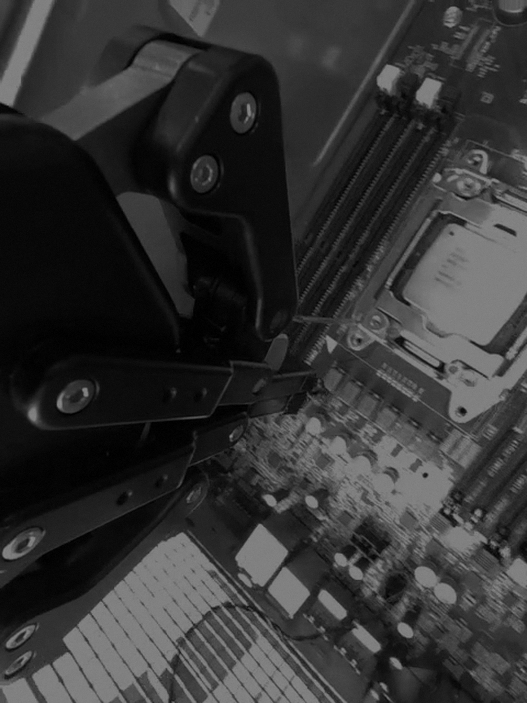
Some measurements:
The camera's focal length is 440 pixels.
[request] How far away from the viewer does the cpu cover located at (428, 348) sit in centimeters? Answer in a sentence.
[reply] It's 18.8 cm away.
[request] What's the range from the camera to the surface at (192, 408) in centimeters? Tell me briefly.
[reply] Roughly 9.5 cm from the viewpoint.
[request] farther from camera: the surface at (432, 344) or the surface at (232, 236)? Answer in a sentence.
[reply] It would be the surface at (432, 344).
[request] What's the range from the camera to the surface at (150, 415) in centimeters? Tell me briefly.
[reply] Looks like 8.3 cm.
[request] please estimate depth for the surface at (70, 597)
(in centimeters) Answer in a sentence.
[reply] It's 8.7 cm away.
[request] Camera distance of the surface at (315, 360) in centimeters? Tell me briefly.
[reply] Around 21.8 cm.
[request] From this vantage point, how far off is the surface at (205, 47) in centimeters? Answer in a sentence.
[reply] The camera is 7.2 cm from the surface at (205, 47).
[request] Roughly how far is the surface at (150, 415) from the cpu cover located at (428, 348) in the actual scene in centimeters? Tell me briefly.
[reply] Around 14.0 cm.
